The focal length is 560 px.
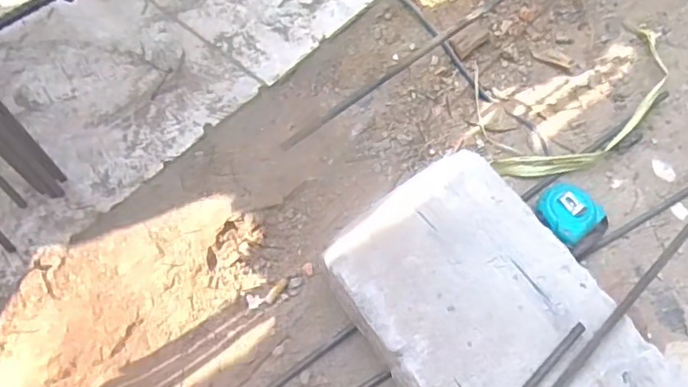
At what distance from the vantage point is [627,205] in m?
0.662

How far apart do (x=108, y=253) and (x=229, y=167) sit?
0.158m

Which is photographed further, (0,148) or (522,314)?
(0,148)

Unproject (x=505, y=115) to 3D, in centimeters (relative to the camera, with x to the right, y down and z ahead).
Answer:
(21.8, -10.5, 73.5)

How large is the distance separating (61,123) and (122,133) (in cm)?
7.4

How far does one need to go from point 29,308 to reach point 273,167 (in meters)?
0.285

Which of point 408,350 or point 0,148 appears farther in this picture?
point 0,148

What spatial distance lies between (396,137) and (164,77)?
300mm

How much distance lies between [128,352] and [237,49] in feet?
1.270

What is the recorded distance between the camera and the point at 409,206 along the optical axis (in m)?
0.553

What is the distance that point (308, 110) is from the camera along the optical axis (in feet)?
2.299

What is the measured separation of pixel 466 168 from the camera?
569mm

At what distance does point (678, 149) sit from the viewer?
27.53 inches

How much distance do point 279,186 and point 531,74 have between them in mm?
395

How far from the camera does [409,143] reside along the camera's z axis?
71.1 centimetres

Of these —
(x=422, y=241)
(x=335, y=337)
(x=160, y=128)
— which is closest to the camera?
(x=422, y=241)

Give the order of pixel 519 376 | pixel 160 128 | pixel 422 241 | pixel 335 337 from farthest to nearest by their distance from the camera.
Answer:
pixel 160 128 → pixel 335 337 → pixel 422 241 → pixel 519 376

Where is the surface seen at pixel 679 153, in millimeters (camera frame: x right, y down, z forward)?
(438, -53, 697)

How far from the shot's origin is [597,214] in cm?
62.9

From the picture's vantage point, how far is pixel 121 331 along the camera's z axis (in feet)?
1.900

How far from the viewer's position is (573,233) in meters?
0.615

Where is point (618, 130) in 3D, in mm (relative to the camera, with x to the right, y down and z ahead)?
(361, -83, 709)

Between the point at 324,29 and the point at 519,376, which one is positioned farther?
the point at 324,29
